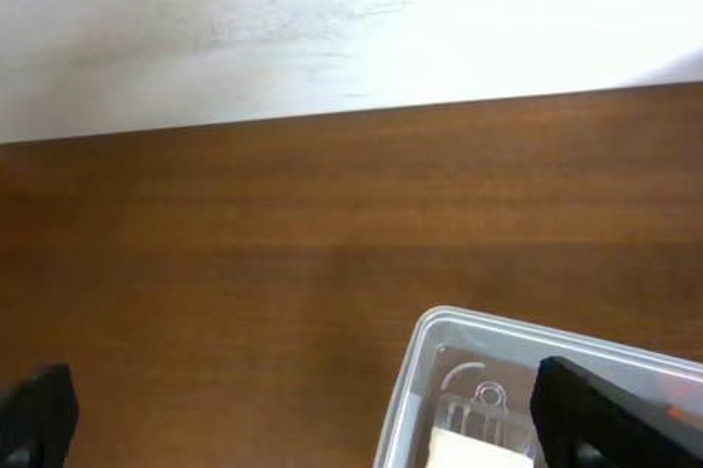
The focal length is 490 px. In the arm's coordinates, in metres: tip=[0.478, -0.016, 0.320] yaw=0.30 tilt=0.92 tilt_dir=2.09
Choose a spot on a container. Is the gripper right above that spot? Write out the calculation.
Container: at (474, 349)
Where the gripper would land: (420, 427)
Offset right in the image ≈ 0.048 m
Offset up in the image ≈ 0.058 m
Image right, in the arm's axes = (cos(yaw), sin(yaw)) = (cos(0.30), sin(0.30)) = (0.955, 0.296)
Image up, in the arm's axes = (-sin(yaw), cos(yaw)) = (-0.296, 0.955)
Move = offset right * image right + offset up * image up = 0.048 * (0.955, 0.296) + 0.058 * (-0.296, 0.955) = (0.029, 0.070) m
New position = tip + move = (0.478, -0.016) + (0.029, 0.070) = (0.507, 0.054) m
Distance to move = sqrt(0.029^2 + 0.070^2) = 0.076 m
Lined up (within 0.02 m)? 0.076 >= 0.02, so no
